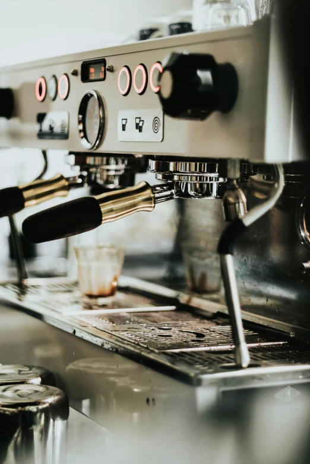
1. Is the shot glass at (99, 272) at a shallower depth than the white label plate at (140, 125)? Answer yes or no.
No.
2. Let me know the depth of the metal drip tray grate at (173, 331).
49.1 inches from the camera.
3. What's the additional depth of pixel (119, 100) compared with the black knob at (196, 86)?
It's 7.3 inches farther away.
